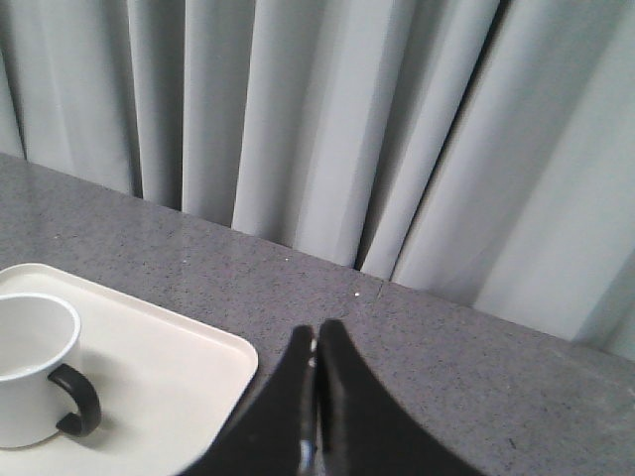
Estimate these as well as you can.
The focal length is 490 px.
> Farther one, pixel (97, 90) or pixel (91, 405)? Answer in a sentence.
I think pixel (97, 90).
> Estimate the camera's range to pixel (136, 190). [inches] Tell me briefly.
Roughly 29.5 inches from the viewpoint.
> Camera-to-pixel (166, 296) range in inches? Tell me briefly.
Roughly 22.0 inches.
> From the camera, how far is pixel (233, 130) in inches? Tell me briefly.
26.7 inches or so.
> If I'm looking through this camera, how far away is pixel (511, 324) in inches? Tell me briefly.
24.6 inches or so.
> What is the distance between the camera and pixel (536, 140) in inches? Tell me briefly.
Approximately 22.0 inches.
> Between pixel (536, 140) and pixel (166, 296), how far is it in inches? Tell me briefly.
Straight line: 18.0 inches.
